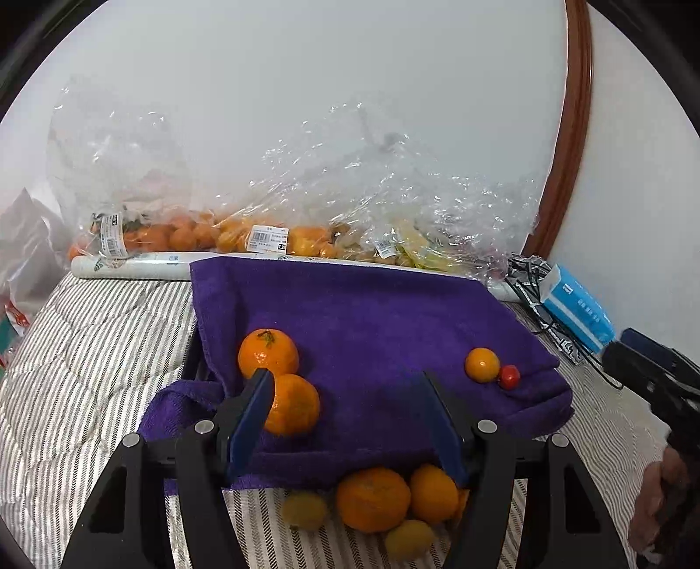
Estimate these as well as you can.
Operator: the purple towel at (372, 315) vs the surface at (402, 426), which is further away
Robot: purple towel at (372, 315)
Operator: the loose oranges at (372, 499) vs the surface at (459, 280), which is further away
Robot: surface at (459, 280)
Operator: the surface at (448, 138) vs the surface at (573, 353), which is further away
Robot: surface at (448, 138)
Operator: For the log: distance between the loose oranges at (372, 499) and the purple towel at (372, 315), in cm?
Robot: 19.3
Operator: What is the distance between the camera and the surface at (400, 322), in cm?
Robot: 28.4
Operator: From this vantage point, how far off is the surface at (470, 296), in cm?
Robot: 32.5
